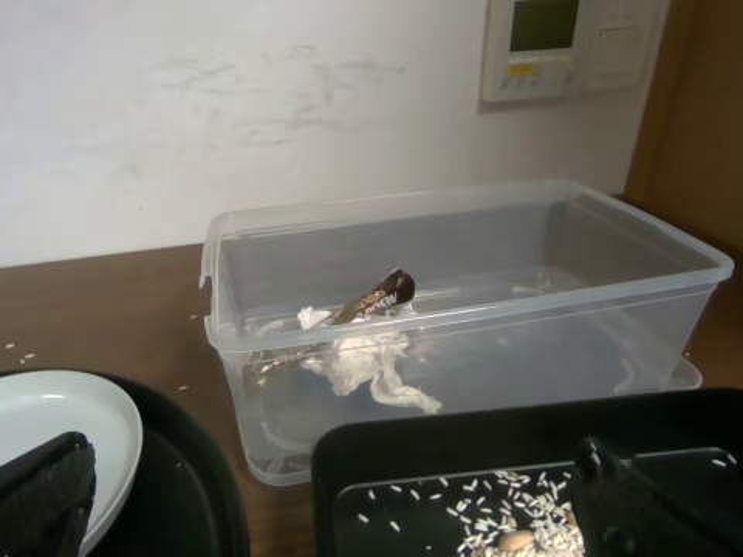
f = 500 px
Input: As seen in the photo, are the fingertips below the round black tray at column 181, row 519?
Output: No
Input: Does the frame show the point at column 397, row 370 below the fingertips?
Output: No
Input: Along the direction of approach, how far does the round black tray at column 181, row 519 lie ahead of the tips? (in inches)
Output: 5.0 inches
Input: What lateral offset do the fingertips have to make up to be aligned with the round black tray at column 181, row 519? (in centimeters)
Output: Left: 8.4 centimeters
